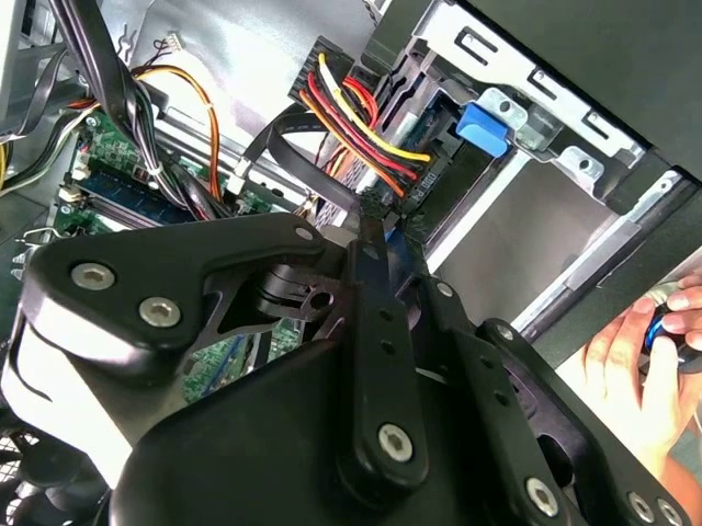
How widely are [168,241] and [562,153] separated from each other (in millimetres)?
126

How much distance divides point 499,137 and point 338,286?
74 millimetres

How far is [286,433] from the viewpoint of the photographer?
0.214 ft

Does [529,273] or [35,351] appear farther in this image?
[529,273]

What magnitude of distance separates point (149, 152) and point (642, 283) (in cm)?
22.4

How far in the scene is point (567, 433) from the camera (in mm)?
95

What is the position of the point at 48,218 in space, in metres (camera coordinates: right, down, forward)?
(-0.217, -0.031, 0.311)

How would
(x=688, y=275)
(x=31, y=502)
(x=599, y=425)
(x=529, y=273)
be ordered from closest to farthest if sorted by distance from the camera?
(x=599, y=425)
(x=529, y=273)
(x=31, y=502)
(x=688, y=275)

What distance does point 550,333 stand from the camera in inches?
6.53

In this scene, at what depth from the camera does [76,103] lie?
24.8 cm

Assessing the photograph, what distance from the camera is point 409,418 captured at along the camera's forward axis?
69 mm

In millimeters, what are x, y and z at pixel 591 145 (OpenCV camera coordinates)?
(80, -38, 142)

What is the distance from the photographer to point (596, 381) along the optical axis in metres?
0.38

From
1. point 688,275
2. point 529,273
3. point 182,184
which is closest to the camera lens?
point 529,273

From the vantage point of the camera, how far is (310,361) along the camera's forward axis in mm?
81

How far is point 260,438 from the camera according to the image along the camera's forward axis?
63 millimetres

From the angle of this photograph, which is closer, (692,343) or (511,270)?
(511,270)

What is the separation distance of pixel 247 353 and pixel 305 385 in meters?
0.26

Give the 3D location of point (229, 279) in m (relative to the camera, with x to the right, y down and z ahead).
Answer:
(-0.025, 0.004, 0.093)

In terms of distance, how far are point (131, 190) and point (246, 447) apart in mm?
274

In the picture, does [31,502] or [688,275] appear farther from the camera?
[688,275]

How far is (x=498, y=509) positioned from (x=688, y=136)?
125 millimetres

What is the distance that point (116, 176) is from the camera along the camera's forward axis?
11.43 inches
